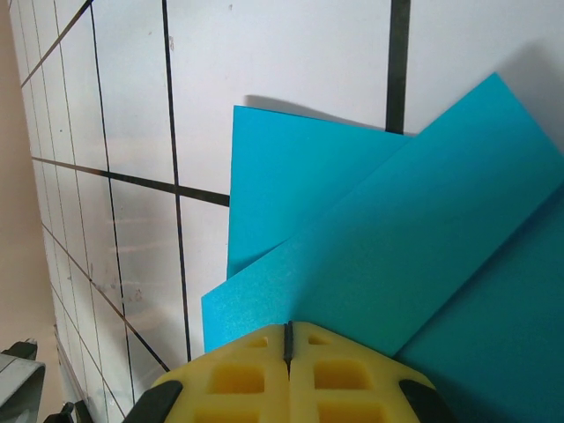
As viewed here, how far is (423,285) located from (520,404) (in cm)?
2.3

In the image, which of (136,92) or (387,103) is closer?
(387,103)

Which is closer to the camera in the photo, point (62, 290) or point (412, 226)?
point (412, 226)

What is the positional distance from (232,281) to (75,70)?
22.7 cm

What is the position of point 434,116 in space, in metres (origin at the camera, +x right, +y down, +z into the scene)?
(0.027, -0.017, 0.061)

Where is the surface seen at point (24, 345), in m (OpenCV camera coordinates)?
(-0.106, 0.053, 0.142)

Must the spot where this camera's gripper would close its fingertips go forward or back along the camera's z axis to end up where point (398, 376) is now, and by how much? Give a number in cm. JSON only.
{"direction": "back", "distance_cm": 2.9}

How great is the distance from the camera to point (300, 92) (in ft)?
0.275

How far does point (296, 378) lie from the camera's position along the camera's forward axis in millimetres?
64

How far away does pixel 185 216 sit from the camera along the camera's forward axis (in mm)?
142

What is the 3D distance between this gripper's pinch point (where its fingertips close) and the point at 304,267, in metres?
0.024

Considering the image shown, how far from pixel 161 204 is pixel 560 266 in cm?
14.6

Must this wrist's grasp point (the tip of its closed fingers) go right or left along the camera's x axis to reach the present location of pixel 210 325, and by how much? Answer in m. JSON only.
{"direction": "left", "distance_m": 0.028}

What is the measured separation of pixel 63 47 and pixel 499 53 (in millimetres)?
310

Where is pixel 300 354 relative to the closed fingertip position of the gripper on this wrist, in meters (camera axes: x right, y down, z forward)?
(0.002, -0.005, -0.021)

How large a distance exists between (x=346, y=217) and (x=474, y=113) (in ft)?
0.098

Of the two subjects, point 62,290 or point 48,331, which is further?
point 48,331

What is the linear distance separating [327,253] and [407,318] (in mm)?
21

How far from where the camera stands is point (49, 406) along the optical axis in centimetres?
62.8

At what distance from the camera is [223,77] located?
0.353ft

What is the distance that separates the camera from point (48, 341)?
605 millimetres

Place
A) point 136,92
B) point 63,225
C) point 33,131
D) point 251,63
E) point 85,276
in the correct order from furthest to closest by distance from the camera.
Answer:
point 33,131, point 63,225, point 85,276, point 136,92, point 251,63

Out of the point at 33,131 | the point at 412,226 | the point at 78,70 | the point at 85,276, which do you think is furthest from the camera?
the point at 33,131

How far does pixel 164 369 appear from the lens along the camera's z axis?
0.191 m

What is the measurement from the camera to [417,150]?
0.060 metres

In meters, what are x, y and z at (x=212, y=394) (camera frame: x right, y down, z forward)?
(-0.012, 0.031, 0.061)

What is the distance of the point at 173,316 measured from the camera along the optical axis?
6.67 inches
